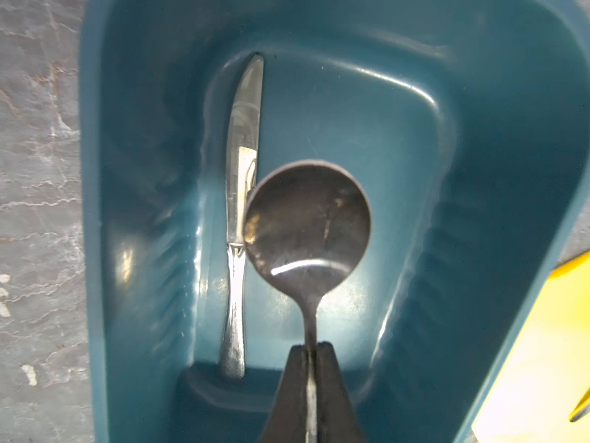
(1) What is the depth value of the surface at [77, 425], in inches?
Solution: ~7.6 in
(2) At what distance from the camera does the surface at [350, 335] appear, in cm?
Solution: ~17.8 cm
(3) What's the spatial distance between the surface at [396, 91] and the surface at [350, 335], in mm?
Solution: ~150 mm
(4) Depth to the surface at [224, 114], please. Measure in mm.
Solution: ~129 mm
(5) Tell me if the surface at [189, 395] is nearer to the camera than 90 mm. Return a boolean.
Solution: false
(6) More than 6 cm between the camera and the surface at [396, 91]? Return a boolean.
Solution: true
